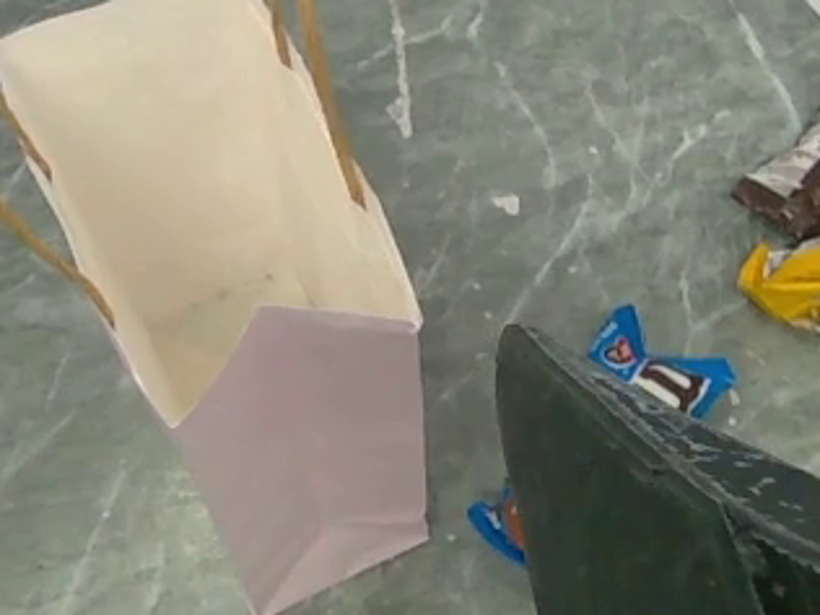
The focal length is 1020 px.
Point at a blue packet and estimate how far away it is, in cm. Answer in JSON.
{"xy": [688, 385], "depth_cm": 41.9}
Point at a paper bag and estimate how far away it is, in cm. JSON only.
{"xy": [188, 146], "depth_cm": 39.9}
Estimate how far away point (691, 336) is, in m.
0.45
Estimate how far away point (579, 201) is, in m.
0.50
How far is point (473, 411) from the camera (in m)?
0.45
